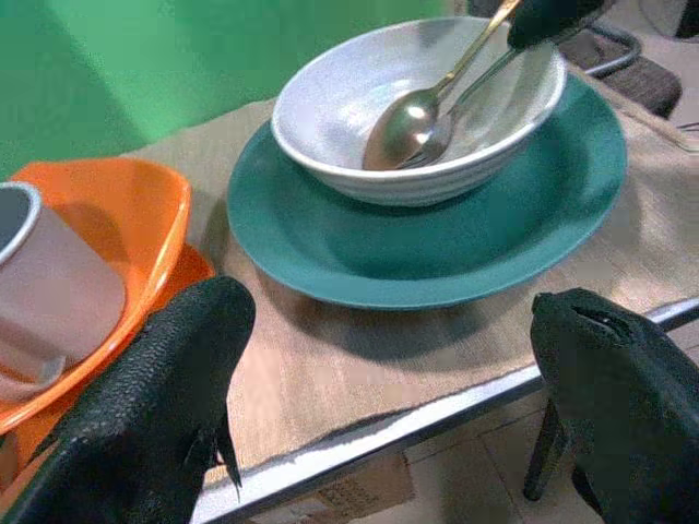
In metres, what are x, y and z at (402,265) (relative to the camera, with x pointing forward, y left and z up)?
(0.241, -0.026, -0.002)

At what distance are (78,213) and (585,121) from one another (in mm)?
316

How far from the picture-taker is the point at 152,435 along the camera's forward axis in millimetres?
60

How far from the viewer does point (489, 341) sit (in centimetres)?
20.7

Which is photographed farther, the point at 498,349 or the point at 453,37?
the point at 453,37

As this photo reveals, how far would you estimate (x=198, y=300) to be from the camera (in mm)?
80

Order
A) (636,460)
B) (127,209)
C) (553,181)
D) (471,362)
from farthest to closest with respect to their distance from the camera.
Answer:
(127,209)
(553,181)
(471,362)
(636,460)

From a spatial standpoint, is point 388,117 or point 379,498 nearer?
point 388,117

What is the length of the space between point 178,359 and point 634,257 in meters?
0.221

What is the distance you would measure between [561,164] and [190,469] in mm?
239

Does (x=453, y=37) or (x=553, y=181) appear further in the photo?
(x=453, y=37)

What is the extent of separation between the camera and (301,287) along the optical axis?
0.212 metres

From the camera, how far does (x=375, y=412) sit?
0.656 feet

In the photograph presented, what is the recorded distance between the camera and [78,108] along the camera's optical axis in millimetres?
371

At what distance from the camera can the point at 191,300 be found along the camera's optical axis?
0.079 m

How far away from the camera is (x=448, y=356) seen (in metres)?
0.207

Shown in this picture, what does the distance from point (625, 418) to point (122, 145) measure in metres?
0.436

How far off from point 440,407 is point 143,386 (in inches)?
6.23

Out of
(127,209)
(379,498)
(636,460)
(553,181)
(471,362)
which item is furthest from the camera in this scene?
(379,498)

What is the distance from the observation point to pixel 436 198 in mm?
222

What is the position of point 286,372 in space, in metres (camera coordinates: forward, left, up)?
(0.222, 0.033, -0.055)

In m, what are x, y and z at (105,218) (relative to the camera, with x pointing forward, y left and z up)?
(0.286, 0.160, 0.028)

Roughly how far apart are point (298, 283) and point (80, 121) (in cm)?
29.2
